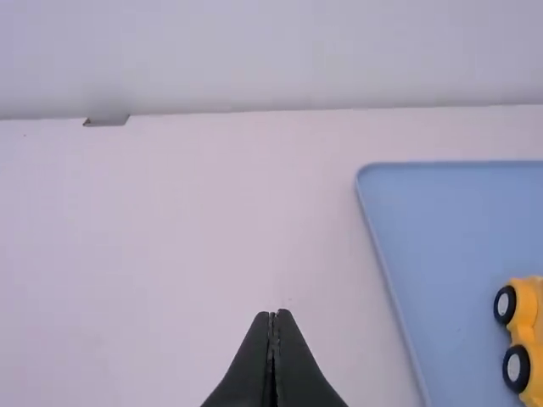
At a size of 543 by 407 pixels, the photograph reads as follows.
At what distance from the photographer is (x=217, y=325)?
25.8cm

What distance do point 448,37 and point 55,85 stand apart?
0.598 metres

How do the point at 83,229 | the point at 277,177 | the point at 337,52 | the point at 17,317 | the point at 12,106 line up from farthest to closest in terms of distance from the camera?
1. the point at 12,106
2. the point at 337,52
3. the point at 277,177
4. the point at 83,229
5. the point at 17,317

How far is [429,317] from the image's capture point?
256 mm

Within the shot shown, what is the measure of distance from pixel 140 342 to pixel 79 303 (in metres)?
0.070

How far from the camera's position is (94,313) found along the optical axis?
26.7cm

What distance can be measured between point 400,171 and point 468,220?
9.5cm

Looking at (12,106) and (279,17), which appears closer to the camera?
(279,17)

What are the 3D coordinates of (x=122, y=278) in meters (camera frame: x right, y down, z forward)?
(-0.132, 0.063, 0.292)

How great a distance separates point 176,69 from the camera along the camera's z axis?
50.2cm

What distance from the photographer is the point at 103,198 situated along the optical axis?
1.225 ft

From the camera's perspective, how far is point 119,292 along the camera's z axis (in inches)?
11.06

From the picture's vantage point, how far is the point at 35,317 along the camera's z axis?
265 millimetres

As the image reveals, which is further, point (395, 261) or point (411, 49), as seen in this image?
point (411, 49)

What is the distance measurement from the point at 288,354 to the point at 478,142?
1.588 feet

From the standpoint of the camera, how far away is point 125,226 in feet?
1.116

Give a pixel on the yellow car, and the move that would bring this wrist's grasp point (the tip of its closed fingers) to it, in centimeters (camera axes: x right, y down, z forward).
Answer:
[528,340], offset (16.7, 5.2, 12.1)

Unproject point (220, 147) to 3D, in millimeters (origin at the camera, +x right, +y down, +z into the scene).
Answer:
(-71, -80, 450)
